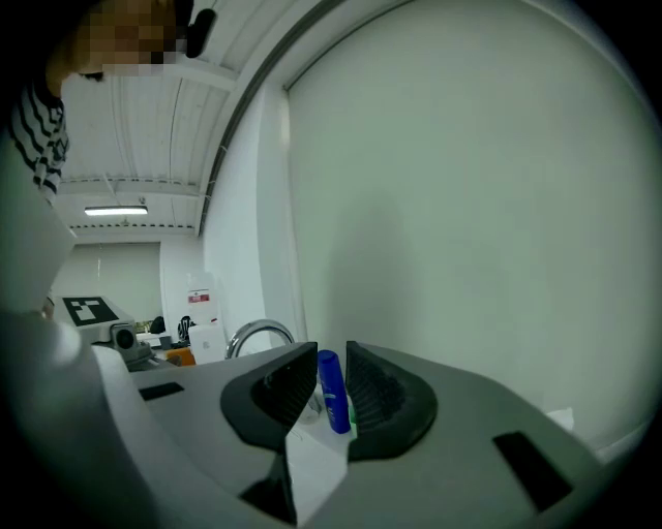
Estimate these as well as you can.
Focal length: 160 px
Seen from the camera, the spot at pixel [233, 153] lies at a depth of 42.1 in.
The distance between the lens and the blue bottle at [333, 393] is 8.8 in.
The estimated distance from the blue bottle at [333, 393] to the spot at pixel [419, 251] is 13.5 in.
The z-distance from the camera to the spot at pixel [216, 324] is 44.8 in.
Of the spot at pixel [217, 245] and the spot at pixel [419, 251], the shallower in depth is the spot at pixel [419, 251].
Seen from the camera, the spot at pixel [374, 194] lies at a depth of 16.2 in.
